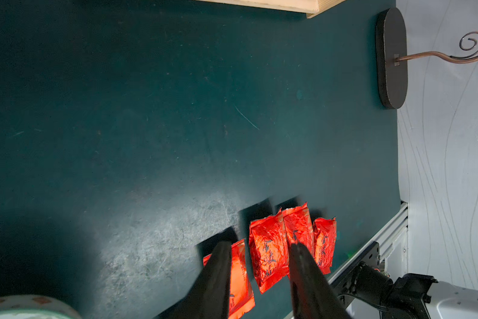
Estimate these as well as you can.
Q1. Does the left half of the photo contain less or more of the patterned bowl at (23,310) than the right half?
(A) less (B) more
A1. (B) more

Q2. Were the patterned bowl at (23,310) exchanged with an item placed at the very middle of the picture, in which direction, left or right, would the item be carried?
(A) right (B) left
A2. (B) left

